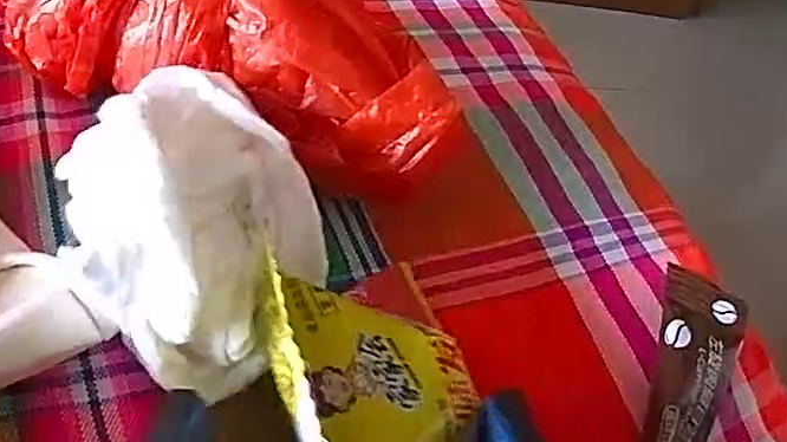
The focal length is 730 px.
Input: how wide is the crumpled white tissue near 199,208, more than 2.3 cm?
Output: yes
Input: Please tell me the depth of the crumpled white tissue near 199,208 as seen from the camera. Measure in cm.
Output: 11.1
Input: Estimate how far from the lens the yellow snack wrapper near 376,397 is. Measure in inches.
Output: 4.4
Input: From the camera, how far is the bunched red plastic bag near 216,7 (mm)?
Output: 139
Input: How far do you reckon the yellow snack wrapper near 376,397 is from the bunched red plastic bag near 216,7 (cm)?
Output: 8.1
